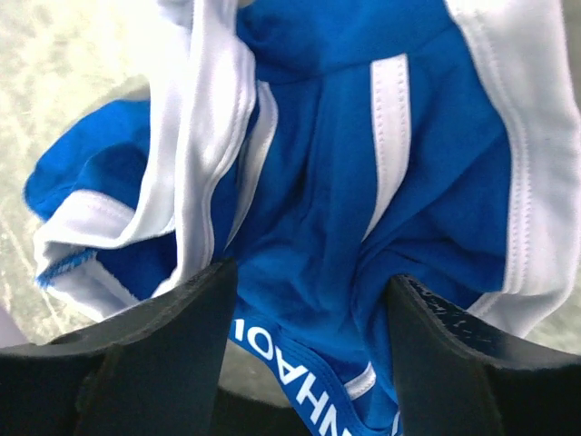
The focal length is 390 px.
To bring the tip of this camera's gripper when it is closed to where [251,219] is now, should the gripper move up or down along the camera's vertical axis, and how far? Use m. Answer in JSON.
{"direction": "up", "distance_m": 0.018}

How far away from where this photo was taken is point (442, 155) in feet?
0.371

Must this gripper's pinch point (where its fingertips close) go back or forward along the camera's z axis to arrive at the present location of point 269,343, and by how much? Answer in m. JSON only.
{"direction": "forward", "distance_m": 0.030}

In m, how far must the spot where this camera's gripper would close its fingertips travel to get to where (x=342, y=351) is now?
0.037

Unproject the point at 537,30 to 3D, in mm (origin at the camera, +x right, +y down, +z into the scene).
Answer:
(63, -48, 95)

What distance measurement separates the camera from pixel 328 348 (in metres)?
0.158

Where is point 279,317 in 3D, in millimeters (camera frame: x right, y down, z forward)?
(-4, 39, 154)

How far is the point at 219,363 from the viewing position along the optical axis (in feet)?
0.414

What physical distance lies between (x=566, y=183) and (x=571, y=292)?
4.2cm

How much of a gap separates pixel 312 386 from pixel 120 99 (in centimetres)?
15.1

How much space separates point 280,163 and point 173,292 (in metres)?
0.054

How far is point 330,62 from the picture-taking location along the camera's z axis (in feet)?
0.400

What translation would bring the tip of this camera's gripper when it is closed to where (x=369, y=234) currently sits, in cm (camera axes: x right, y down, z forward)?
(2.0, -1.3, -1.9)

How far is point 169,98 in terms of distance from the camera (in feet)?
0.470

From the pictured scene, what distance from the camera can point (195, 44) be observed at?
0.127 meters

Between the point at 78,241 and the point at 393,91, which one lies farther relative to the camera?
the point at 78,241

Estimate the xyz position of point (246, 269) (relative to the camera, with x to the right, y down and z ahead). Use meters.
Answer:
(-0.016, 0.019, 0.151)

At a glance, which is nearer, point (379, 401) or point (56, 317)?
point (379, 401)

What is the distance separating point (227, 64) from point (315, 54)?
0.028 m

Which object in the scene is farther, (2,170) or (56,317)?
(56,317)

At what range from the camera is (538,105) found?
10.0 centimetres

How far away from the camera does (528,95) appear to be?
0.100 meters

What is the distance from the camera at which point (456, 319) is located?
84mm

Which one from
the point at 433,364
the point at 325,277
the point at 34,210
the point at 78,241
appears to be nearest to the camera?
the point at 433,364

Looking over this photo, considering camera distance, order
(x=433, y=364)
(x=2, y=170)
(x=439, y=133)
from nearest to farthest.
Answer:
(x=433, y=364), (x=439, y=133), (x=2, y=170)

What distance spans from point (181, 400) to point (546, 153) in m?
0.115

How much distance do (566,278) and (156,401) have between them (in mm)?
114
